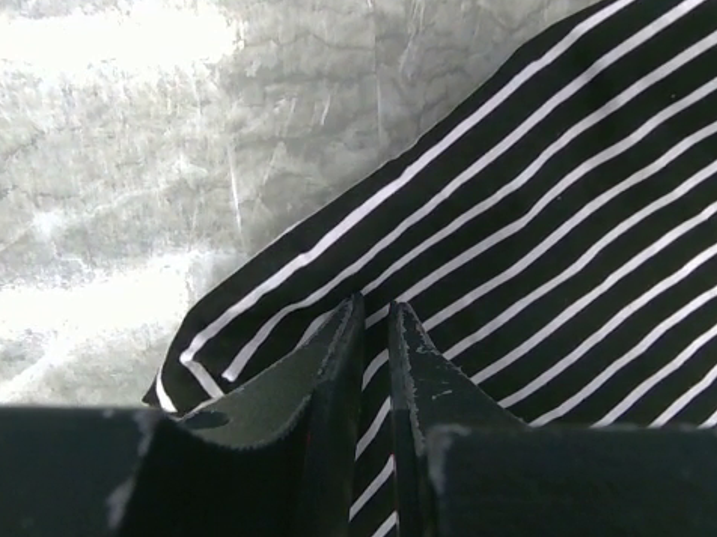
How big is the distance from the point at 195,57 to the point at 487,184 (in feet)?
0.253

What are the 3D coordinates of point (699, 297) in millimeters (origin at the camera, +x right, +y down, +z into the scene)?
(94, 8, 157)

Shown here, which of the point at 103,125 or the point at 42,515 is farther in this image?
the point at 103,125

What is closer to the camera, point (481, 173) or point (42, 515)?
point (42, 515)

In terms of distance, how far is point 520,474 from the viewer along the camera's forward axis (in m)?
0.032

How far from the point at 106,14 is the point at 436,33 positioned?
0.257 ft

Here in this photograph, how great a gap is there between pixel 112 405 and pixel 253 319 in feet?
0.164

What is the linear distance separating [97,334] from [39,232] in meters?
0.030

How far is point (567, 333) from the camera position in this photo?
156 mm

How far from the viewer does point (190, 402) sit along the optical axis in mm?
157

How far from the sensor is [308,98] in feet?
0.482

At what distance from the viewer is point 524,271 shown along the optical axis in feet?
0.497

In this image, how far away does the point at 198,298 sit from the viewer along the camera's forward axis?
15.9 cm

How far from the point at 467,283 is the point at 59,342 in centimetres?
10.7

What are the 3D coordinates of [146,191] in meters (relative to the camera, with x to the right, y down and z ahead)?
(-0.053, -0.019, 0.150)

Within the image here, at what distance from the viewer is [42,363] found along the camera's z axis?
160 millimetres

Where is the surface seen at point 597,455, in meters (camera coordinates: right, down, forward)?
(0.013, 0.010, 0.032)

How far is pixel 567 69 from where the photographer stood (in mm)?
140

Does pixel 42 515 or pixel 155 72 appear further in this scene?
pixel 155 72

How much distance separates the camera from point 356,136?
15.1cm

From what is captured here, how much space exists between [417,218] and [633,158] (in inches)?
2.29
